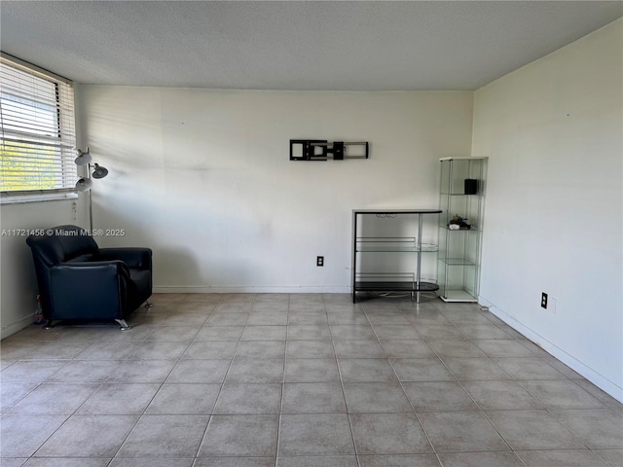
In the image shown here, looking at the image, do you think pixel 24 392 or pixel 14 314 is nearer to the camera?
pixel 24 392

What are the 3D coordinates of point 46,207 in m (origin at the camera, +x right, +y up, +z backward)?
(-2.46, 0.24, -3.71)

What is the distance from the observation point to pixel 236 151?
4.48 metres

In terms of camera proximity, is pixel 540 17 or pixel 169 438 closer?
pixel 169 438

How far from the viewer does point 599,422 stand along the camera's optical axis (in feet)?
7.13

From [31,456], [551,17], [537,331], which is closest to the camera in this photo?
[31,456]

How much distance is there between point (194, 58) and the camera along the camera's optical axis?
3293 mm

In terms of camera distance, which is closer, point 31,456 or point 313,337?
point 31,456

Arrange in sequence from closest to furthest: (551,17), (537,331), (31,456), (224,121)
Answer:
(31,456) < (551,17) < (537,331) < (224,121)

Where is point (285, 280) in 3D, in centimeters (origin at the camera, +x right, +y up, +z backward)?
(-30, -55, -468)

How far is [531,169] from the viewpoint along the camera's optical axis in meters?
3.32

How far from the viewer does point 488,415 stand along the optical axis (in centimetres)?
223

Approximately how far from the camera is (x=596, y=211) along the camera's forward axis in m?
2.60

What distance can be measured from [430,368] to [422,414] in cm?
61

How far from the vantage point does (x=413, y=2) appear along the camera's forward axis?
7.23 ft

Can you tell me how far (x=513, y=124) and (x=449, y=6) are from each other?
174 cm

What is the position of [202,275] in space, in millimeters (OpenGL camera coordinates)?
(-1258, -491, -4637)

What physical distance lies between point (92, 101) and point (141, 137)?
0.62 m

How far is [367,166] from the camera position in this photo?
4527 millimetres

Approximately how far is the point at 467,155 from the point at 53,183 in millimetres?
4369

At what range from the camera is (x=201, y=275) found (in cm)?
464

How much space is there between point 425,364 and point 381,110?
9.21 feet

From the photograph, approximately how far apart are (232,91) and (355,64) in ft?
5.23
